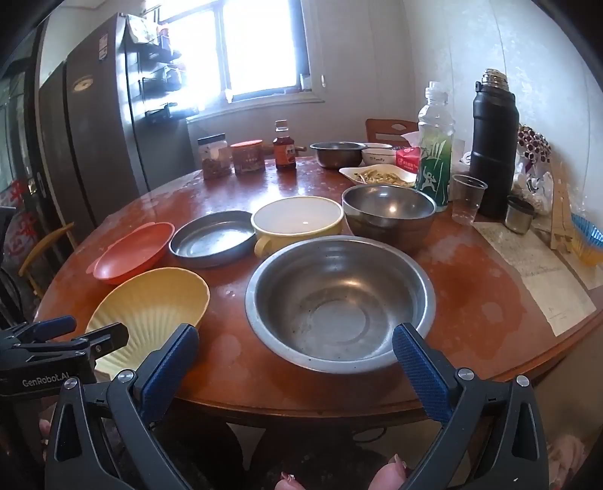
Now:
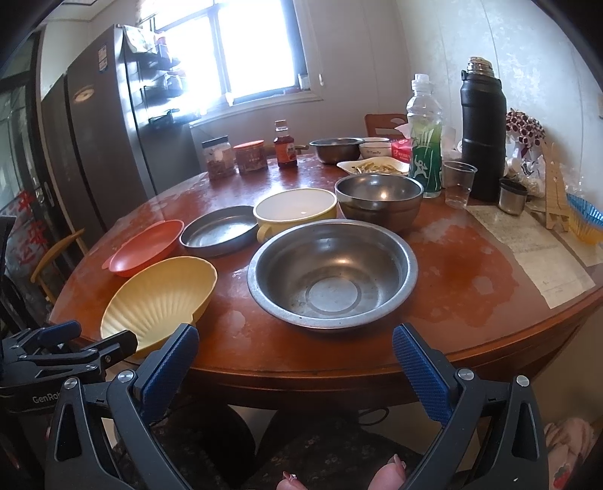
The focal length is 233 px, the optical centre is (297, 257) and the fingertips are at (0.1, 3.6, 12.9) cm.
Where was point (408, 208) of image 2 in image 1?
[420, 227]
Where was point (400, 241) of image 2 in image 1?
[415, 265]
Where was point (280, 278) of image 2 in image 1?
[280, 300]
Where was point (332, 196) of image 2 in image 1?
[339, 208]
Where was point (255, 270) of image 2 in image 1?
[254, 294]
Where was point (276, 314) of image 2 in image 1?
[275, 350]
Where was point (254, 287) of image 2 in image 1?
[253, 317]
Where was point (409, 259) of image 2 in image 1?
[426, 289]
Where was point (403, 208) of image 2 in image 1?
[415, 227]
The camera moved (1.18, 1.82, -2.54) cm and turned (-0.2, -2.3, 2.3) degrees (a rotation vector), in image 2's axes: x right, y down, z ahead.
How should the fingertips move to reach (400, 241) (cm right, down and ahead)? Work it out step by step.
Same point in image 1: (415, 265)
Lens distortion: too large to triangulate
Depth by eye: about 20.4 cm
Right of the camera: about 9.7 cm
Down from the camera: about -1.6 cm
Offset = (right, down, depth) - fingertips = (9.7, -1.6, 20.4) - (0.1, 3.6, 12.9) = (9.6, -5.2, 7.5) cm
Between the fingers? no
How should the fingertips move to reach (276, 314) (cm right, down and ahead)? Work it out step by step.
Same point in image 1: (275, 350)
Lens distortion: too large to triangulate
Depth by eye: about 15.5 cm
Right of the camera = (x - centre x) * depth / focal length = (276 - 297) * 15.5 / 233 = -1.4 cm
Down from the camera = (y - centre y) * depth / focal length = (314 - 257) * 15.5 / 233 = 3.8 cm
Offset = (right, down, depth) - fingertips = (-1.4, 3.8, 15.5) - (0.1, 3.6, 12.9) = (-1.5, 0.2, 2.6) cm
Between the fingers? no
